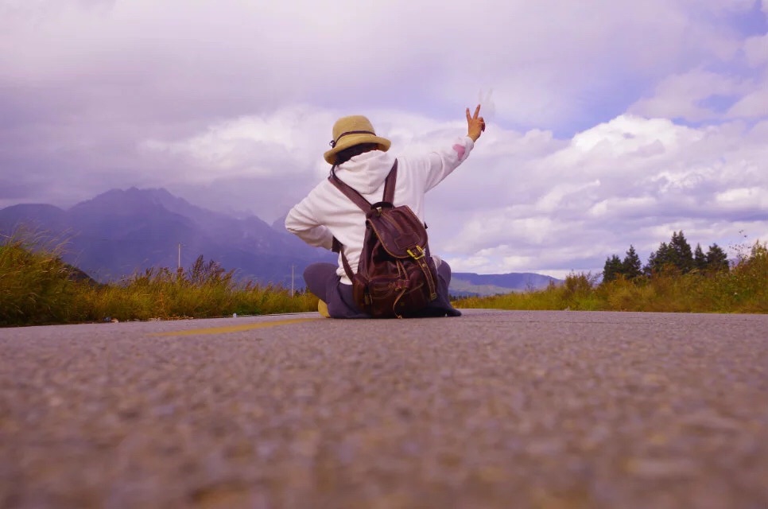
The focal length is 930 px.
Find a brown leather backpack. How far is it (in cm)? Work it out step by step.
Pixel: (390, 257)
Endpoints: (395, 160), (403, 316)
Apparent size = √((403 − 395)² + (316 − 160)²) = 156 px
Physical size ≈ 60.4 cm
Distance = focal length × physical size / apparent size = 930 × 60.4 / 156 = 360.1 cm
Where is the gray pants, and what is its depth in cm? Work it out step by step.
Pixel: (345, 300)
Endpoints: (307, 287), (448, 297)
Apparent size = √((448 − 307)² + (297 − 287)²) = 141 px
Physical size ≈ 59.4 cm
Distance = focal length × physical size / apparent size = 930 × 59.4 / 141 = 391.8 cm
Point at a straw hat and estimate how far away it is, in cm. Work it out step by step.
Pixel: (353, 136)
Endpoints: (331, 141), (375, 131)
Apparent size = √((375 − 331)² + (141 − 131)²) = 45 px
Physical size ≈ 20.4 cm
Distance = focal length × physical size / apparent size = 930 × 20.4 / 45 = 421.6 cm
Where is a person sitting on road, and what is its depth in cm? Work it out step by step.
Pixel: (368, 181)
Endpoints: (309, 289), (478, 105)
Apparent size = √((478 − 309)² + (289 − 105)²) = 250 px
Physical size ≈ 106.9 cm
Distance = focal length × physical size / apparent size = 930 × 106.9 / 250 = 397.7 cm
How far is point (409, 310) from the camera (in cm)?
366.8
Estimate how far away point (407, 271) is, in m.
3.588
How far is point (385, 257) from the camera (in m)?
3.637
